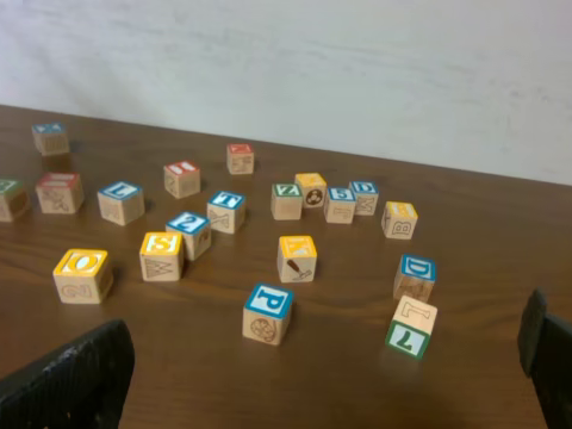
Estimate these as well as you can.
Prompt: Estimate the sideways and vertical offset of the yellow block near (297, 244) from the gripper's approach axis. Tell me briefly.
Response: Shift 25 mm left and 97 mm down.

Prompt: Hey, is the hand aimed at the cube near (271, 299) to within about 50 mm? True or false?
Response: false

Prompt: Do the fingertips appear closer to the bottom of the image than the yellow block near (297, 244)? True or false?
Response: True.

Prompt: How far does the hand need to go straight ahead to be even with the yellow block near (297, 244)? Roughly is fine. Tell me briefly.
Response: Around 229 mm forward.

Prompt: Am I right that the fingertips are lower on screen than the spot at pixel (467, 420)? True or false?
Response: False.

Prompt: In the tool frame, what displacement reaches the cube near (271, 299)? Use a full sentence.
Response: The gripper should go 40 mm left, 106 mm down and 162 mm forward.

